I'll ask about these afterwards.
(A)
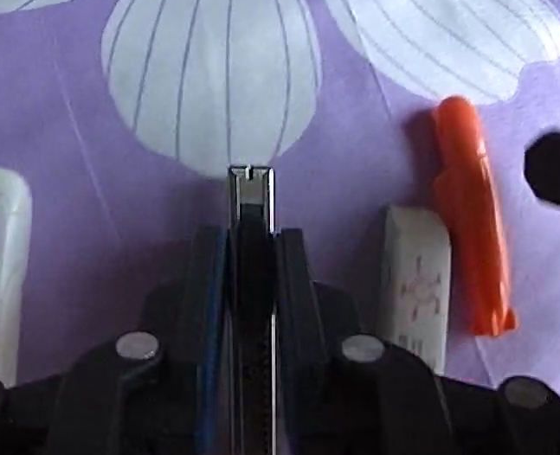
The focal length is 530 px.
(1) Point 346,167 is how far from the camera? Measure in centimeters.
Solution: Approximately 14.3 centimetres.
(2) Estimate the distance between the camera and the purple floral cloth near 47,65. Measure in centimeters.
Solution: Approximately 13.3 centimetres.
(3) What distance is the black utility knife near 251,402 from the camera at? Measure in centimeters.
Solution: Approximately 12.0 centimetres.
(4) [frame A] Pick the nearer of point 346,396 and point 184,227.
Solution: Point 346,396.
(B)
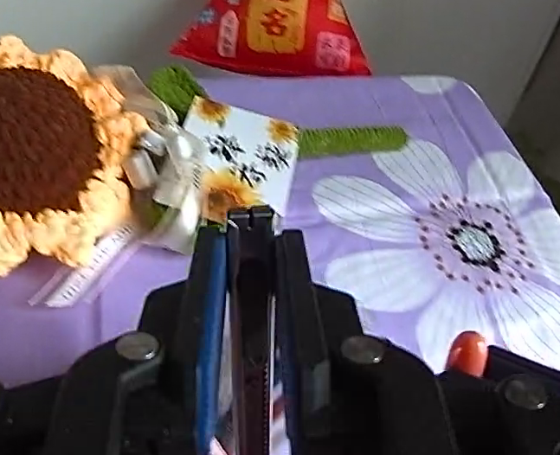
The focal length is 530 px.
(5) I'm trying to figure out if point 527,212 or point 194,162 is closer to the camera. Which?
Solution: Point 194,162.
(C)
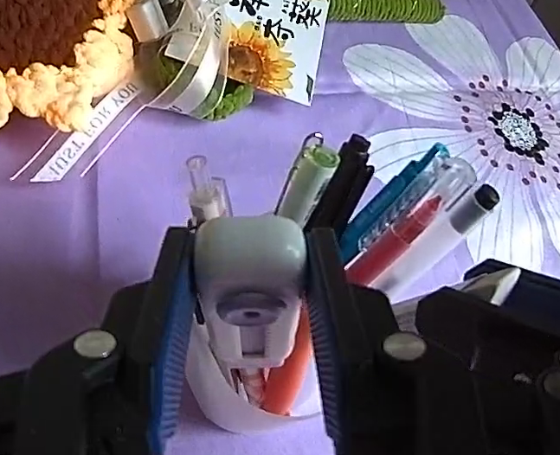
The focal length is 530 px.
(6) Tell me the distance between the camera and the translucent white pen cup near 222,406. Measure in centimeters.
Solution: Approximately 20.3 centimetres.
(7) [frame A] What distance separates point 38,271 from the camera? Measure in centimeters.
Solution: Approximately 12.5 centimetres.
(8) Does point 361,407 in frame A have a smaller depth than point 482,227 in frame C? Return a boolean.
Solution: True
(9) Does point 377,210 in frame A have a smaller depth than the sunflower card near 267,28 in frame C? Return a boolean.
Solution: True
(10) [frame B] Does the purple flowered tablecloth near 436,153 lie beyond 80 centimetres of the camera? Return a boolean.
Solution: False
